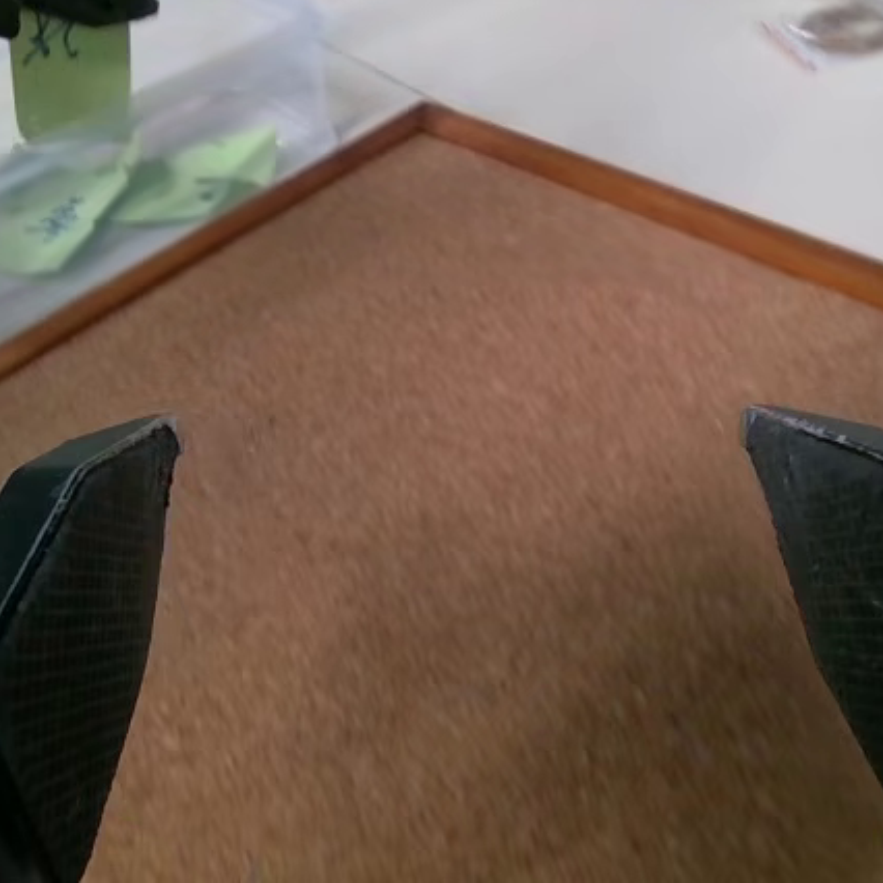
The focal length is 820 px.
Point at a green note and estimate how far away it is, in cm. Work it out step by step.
Pixel: (69, 69)
Opposite edges: (13, 75), (129, 75)
Size in pixels = 129 - 13 = 116 px
Actual size ≈ 4.6 cm
Depth = focal length * actual size / size in pixels = 820 * 4.6 / 116 = 32.5 cm
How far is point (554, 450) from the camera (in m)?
0.220
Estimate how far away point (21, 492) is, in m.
0.074
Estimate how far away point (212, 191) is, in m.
0.366
